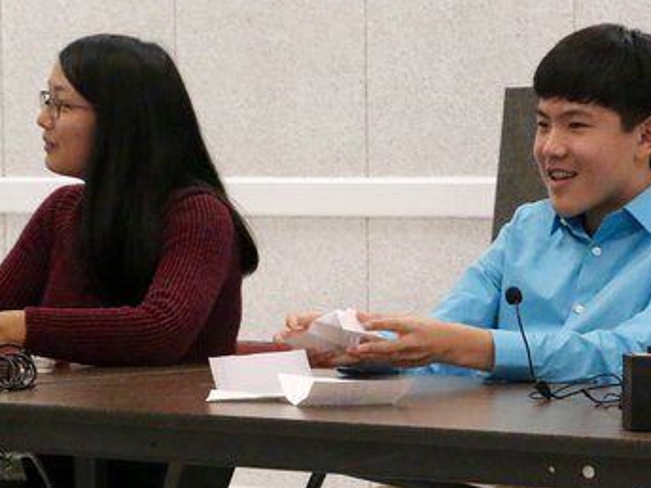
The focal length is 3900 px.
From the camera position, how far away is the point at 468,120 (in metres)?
9.92

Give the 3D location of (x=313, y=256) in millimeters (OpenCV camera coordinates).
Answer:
(-33, 33, 10468)

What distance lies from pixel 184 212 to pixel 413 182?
456 cm

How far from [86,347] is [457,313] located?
0.54m

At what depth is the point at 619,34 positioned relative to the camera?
17.0 ft

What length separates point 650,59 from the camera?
5.16 m

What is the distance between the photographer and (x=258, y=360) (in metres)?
4.38

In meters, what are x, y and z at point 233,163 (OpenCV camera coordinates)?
(-0.25, -0.22, 10.69)

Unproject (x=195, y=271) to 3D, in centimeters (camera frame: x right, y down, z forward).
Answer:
(-18, 4, 542)

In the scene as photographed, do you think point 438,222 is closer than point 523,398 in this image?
No

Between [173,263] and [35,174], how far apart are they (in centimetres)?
594

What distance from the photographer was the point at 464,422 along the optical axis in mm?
3776

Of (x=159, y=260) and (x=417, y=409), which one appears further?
(x=159, y=260)

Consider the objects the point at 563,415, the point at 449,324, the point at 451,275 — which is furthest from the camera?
the point at 451,275

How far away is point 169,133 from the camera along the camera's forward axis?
562cm

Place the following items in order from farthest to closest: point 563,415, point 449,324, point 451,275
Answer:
point 451,275 → point 449,324 → point 563,415

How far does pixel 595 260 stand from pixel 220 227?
568 mm

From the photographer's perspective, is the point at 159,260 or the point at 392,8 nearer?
the point at 159,260

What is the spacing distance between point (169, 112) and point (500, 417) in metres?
1.81

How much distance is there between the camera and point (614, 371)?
16.0 feet

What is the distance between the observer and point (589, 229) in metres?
5.29

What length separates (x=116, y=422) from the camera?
13.5 ft

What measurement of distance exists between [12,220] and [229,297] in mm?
5847
